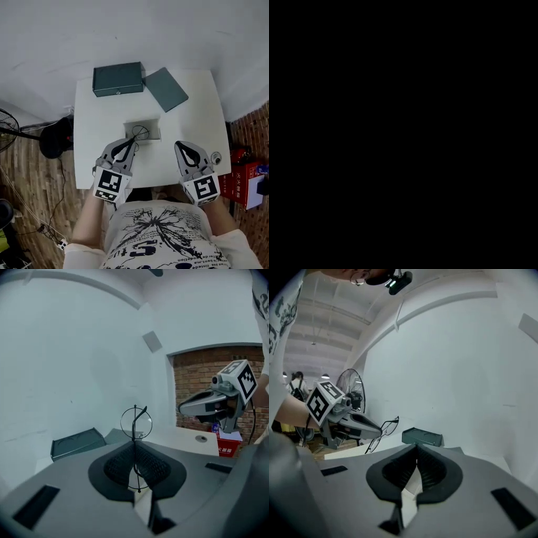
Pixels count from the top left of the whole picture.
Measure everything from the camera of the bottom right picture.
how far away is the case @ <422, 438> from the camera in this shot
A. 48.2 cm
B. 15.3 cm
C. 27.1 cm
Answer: A
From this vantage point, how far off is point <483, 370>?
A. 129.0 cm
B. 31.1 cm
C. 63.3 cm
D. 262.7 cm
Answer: B
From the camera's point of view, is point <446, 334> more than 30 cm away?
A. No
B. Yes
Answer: B
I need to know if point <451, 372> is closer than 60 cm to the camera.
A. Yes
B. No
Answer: A
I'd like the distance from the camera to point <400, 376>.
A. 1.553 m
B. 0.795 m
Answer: B
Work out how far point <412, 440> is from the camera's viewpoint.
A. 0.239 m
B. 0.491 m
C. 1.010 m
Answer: B
